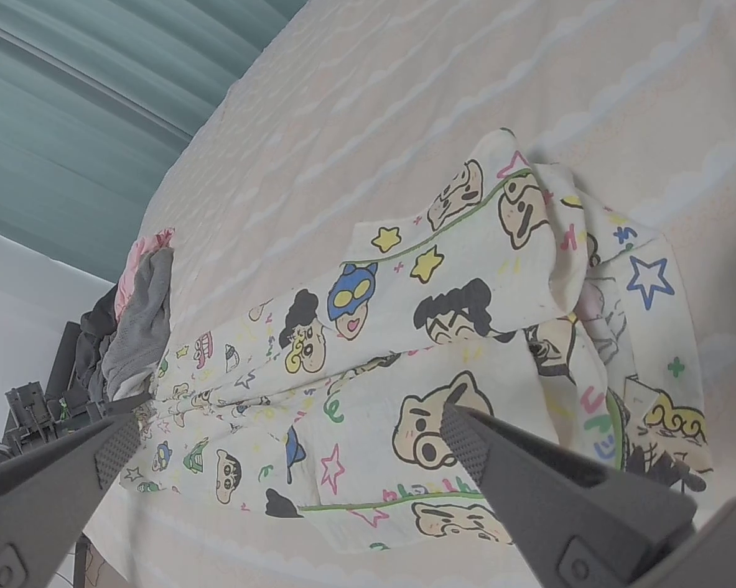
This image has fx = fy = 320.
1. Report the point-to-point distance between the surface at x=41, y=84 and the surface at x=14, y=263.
Best guess: 152.5 centimeters.
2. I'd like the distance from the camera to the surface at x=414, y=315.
Close to 18.2 centimeters.
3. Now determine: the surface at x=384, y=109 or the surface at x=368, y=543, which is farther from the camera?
the surface at x=384, y=109
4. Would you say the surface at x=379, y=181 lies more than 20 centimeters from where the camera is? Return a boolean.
True
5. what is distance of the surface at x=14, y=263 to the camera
146.5 centimeters.
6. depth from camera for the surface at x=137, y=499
Depth: 37.2 centimeters.
